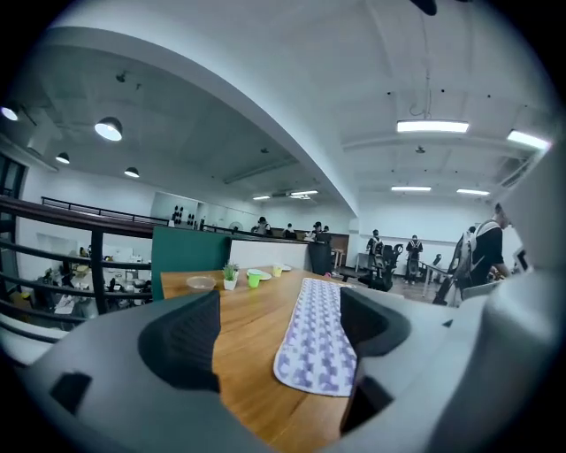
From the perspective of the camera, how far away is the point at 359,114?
82.59 inches

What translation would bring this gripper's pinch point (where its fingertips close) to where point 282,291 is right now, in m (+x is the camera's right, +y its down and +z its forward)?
(-0.003, 0.267, 0.505)

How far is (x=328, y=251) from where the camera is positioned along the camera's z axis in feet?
6.154

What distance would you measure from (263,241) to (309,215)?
17.820 ft

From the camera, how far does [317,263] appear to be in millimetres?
1703

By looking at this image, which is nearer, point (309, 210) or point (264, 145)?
point (264, 145)

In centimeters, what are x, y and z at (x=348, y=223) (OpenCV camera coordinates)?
(290.8, -14.5, 535.9)

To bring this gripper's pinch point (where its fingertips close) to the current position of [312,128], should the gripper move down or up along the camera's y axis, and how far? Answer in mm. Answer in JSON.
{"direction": "up", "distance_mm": 1681}

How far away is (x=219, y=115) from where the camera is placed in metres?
2.364

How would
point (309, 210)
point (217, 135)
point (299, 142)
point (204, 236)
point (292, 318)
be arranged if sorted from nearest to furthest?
point (292, 318) → point (204, 236) → point (299, 142) → point (217, 135) → point (309, 210)

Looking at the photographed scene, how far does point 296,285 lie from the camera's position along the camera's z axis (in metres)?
0.728

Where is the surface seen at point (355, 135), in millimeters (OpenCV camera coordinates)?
(1901, -2329, 2736)

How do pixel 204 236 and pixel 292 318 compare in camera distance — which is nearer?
pixel 292 318

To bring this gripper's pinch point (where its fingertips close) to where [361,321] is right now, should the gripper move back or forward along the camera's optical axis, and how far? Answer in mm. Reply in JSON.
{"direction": "back", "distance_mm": 53}

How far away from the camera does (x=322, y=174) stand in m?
2.257

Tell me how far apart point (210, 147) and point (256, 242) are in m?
4.235

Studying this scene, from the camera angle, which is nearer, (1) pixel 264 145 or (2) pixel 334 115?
(2) pixel 334 115

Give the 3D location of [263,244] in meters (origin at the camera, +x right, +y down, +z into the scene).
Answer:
(-0.146, 0.150, 1.092)

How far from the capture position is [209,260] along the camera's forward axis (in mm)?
770

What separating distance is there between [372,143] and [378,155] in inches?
24.04

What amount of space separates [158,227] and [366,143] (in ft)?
13.627

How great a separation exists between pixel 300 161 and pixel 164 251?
200.7 centimetres

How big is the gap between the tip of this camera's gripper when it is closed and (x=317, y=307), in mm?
488

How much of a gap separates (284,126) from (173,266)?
1.662 metres

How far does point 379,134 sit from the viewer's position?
2.410 meters

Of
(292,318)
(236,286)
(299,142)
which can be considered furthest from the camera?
(299,142)

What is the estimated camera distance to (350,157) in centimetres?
348.2
